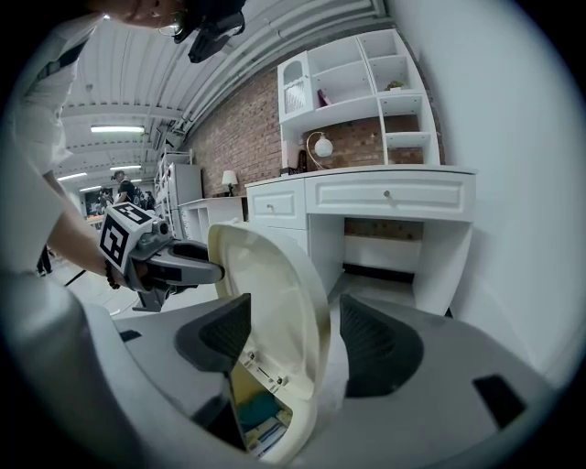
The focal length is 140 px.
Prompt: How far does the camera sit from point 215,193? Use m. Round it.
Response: 2.20 meters

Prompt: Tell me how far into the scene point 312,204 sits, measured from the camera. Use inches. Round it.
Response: 21 inches

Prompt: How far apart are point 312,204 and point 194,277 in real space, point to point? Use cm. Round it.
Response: 47 centimeters

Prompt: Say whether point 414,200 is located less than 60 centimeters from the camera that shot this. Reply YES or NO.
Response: YES

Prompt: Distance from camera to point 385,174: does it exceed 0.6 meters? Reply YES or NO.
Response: NO

